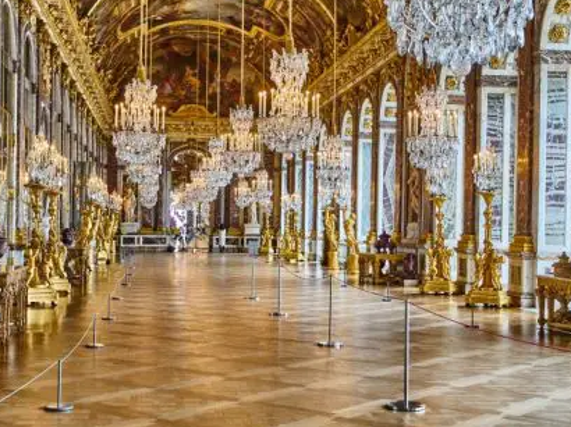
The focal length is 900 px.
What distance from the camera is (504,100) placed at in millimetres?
18654

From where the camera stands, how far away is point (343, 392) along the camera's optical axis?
7.47 meters

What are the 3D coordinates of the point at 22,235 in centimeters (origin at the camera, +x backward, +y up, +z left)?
(-1713, -42, 499)

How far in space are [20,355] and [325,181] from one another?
1641 cm

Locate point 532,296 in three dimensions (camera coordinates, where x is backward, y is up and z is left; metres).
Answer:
(-15.91, -1.47, -4.35)

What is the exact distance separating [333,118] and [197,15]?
13.0 meters

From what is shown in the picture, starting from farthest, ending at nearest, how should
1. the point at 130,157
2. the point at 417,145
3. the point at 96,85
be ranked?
1. the point at 96,85
2. the point at 130,157
3. the point at 417,145

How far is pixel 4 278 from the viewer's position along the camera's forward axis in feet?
33.8

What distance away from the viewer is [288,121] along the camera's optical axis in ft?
49.5

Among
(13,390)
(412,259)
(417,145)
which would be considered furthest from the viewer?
(412,259)

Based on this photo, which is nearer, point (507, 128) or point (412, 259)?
point (507, 128)

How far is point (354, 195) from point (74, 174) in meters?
9.40

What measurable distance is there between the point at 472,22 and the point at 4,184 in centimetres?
1016

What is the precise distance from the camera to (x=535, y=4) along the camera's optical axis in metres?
15.8

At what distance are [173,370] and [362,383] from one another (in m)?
1.81

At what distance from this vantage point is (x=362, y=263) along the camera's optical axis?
72.8 ft

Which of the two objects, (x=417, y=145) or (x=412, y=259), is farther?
(x=412, y=259)

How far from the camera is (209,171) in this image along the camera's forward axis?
34.6 metres

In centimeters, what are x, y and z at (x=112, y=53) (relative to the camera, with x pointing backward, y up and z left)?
(-4146, 735, 796)

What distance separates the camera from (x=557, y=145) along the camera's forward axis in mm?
15925

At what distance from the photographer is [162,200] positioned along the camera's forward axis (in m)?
51.3

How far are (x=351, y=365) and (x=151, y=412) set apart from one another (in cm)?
292

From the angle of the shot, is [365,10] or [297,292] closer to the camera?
[297,292]
